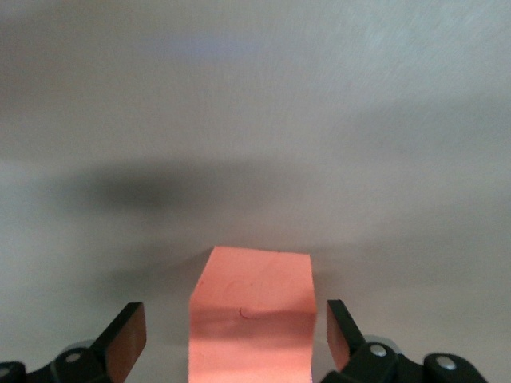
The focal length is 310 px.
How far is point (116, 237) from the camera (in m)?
0.207
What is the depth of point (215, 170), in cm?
18.9
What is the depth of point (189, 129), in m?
0.183
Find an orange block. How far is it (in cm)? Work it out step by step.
Position in the image: (252, 301)
Edge pixels: (190, 314), (315, 316)
Size in the image = sqrt((315 - 190)**2 + (316 - 314)**2) = 125 px
Physical size ~ 5.7 cm
Depth = focal length * physical size / size in the image = 310 * 5.7 / 125 = 14.1 cm
